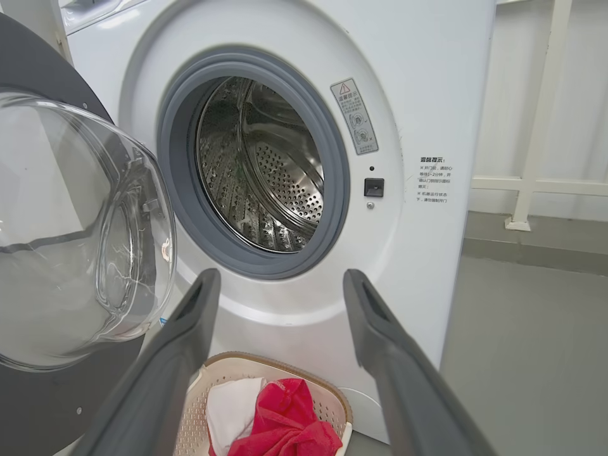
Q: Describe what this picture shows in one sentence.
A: A two-fingered gripper is in front of an open white front-loading washing machine, with a basket of red and white cloth below it.
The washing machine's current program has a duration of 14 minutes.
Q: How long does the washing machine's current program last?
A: The washing machine's current program lasts 14 minutes.
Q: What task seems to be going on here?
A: Loading or unloading laundry
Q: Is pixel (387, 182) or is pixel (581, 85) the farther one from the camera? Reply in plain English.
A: For pixel (387, 182) versus pixel (581, 85), the deeper object is pixel (581, 85).
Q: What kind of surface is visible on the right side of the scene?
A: A plain grey floor
